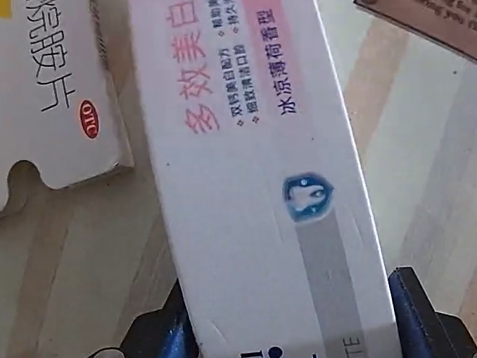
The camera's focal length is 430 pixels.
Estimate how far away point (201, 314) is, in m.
0.090
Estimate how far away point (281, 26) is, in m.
0.095
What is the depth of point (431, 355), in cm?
7.7
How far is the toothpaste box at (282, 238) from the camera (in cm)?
9.5
